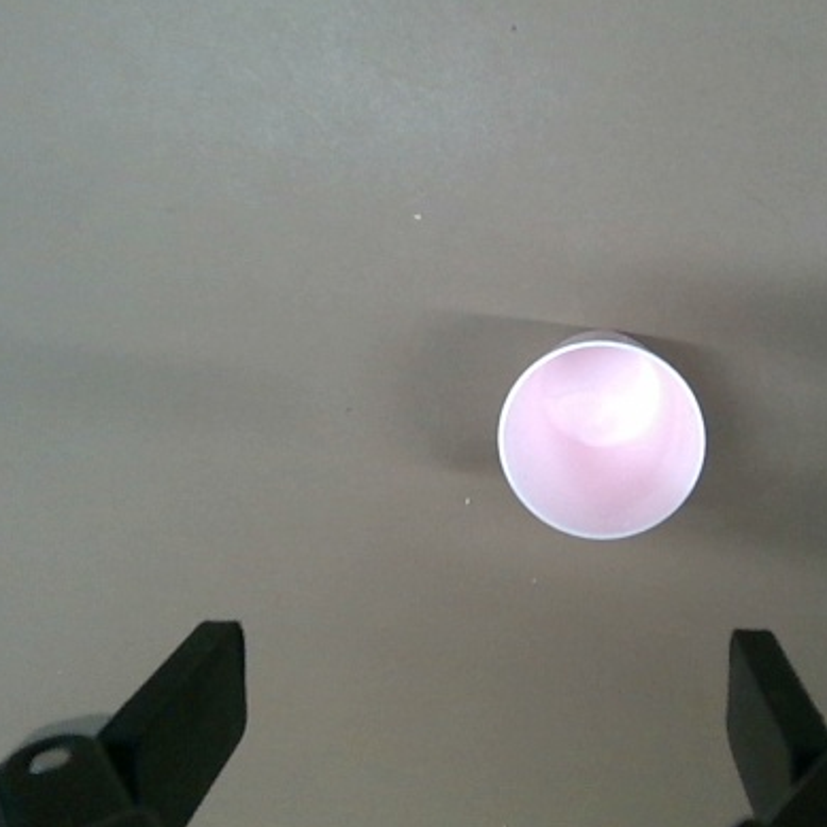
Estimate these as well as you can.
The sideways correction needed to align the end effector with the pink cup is 1.6 in to the right.
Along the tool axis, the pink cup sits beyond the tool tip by 9.1 in.
